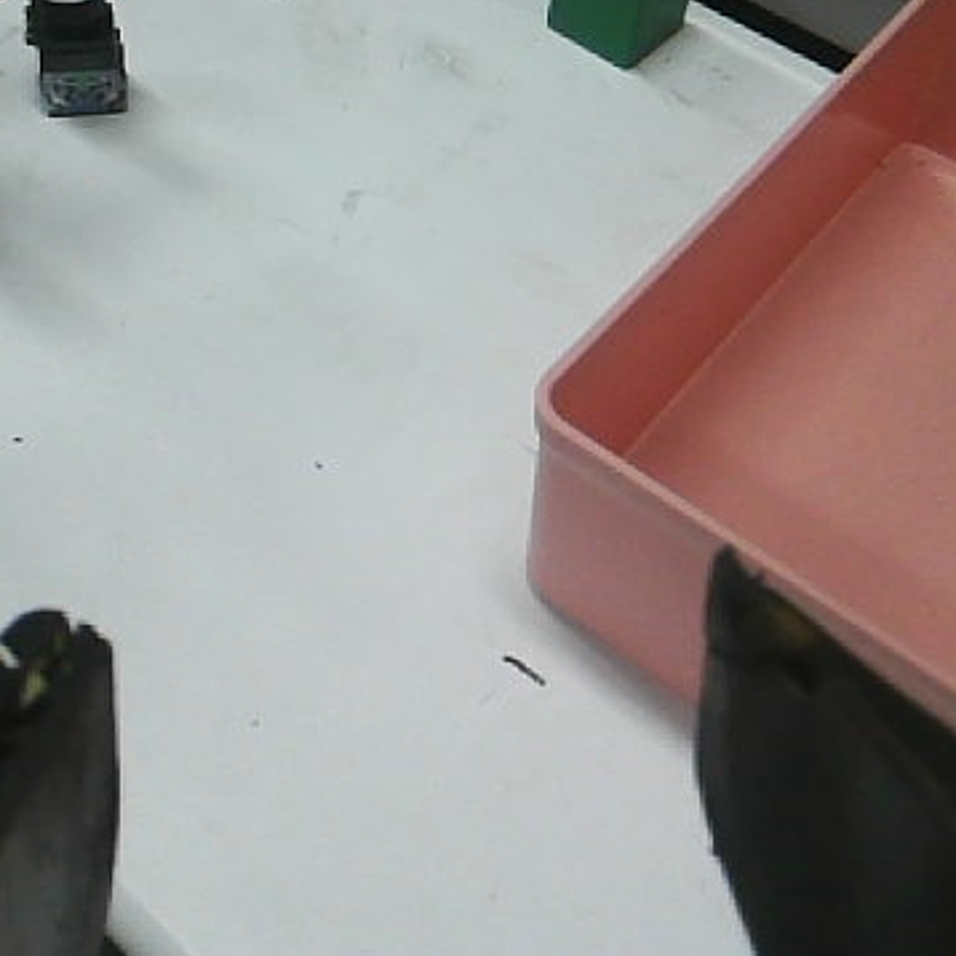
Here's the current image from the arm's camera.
From this vantage point, how far off is the pink bin seen at (925, 375)? Answer in a sentence.
=> I'd say 19.9 inches.
How far left or right should I steer the arm to line up with the pink bin seen at (925, 375)? Reply in plain English.
=> Roughly 8.1 inches to the right for the pink bin seen at (925, 375).
